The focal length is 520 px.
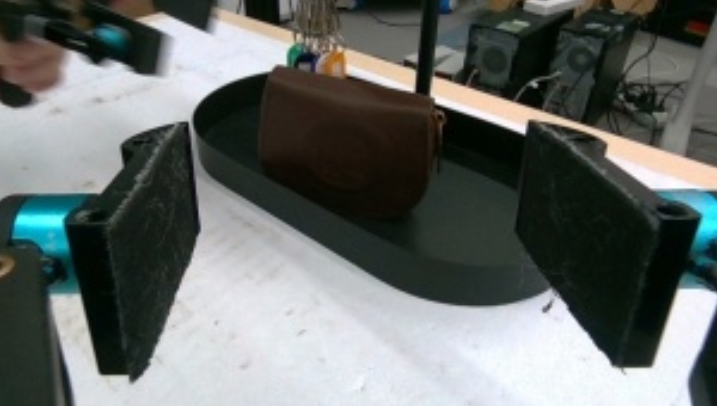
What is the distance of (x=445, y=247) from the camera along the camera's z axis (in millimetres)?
317

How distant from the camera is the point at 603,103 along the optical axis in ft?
5.87

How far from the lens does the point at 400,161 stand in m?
0.29

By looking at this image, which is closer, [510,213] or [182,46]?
[510,213]

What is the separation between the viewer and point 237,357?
0.816 feet

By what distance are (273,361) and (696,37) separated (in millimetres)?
2841

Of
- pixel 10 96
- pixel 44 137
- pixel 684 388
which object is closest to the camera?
pixel 684 388

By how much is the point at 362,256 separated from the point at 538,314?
0.315 ft

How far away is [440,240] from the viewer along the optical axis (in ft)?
1.05

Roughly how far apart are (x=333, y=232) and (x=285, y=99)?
3.23 inches

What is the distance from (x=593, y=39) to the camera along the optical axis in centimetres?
159.9

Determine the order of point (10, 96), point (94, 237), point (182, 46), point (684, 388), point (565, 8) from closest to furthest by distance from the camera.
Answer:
point (94, 237) → point (684, 388) → point (10, 96) → point (182, 46) → point (565, 8)

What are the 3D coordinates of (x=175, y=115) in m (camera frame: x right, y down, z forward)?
(-0.163, -0.078, 0.448)

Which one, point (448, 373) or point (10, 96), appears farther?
point (10, 96)

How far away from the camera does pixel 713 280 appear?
0.273 feet

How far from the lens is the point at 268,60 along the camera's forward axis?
0.56 meters

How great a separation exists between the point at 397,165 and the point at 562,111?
1.60m

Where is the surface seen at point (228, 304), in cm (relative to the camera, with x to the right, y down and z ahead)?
(-7.0, 5.4, 27.5)

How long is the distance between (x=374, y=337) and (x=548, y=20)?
5.438 ft

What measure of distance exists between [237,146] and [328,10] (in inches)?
4.98

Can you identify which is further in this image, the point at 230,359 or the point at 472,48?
the point at 472,48

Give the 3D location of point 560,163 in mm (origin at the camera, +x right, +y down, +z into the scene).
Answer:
(38, -7, 100)

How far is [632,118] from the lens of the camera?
1.84m
